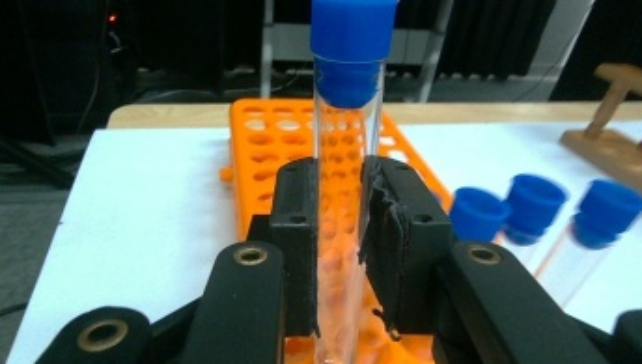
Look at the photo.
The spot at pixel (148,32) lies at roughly 1.73 meters from the camera.
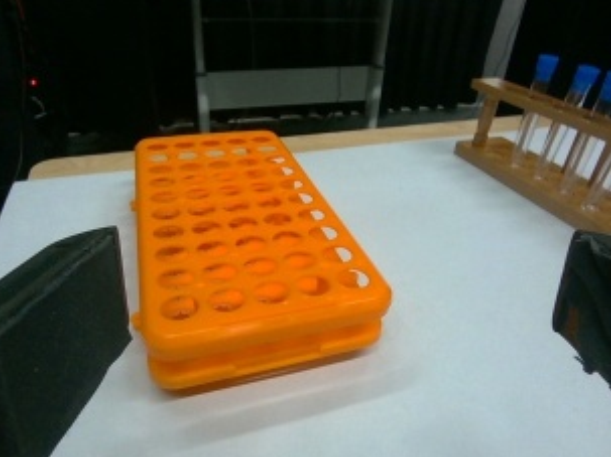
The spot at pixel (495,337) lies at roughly 0.27 meters from the camera.
